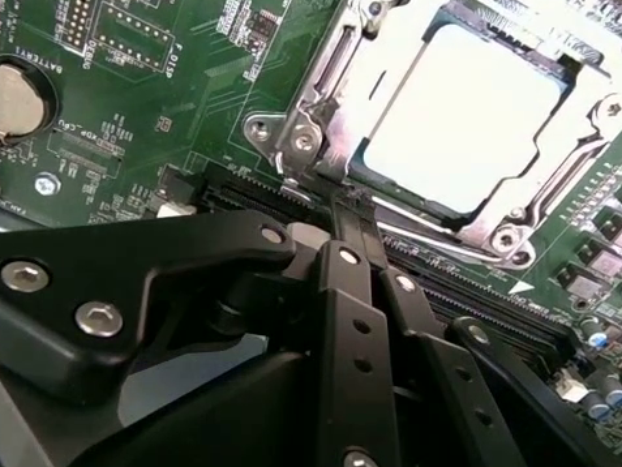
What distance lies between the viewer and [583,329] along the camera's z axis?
18.1 centimetres

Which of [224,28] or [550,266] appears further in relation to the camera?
[550,266]

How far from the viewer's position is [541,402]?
100 millimetres

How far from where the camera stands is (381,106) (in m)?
0.139

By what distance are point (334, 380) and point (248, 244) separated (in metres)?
0.038

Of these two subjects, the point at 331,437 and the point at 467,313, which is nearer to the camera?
the point at 331,437

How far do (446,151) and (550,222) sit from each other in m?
0.047

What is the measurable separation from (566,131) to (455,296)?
0.063m

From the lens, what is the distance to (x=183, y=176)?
142 mm

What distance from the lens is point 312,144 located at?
146 millimetres

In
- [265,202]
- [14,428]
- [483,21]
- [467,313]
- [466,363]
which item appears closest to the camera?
[14,428]

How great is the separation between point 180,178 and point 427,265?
8.4cm

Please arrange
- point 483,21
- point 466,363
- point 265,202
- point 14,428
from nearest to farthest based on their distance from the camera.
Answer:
point 14,428
point 466,363
point 483,21
point 265,202

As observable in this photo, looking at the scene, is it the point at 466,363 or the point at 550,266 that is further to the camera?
the point at 550,266

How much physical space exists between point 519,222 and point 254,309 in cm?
9.3

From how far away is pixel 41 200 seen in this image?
164 mm

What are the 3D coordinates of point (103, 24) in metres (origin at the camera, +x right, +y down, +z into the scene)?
(-0.055, -0.055, 0.137)

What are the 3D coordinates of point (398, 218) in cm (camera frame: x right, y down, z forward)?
(2.7, -0.5, 16.2)

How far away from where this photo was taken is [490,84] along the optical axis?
0.443 ft

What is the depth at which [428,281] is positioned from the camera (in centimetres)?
17.2

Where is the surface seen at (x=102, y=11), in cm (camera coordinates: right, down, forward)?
(-5.5, -5.8, 13.5)

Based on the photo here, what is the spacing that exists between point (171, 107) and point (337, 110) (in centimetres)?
4.7

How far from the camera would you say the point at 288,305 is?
109mm
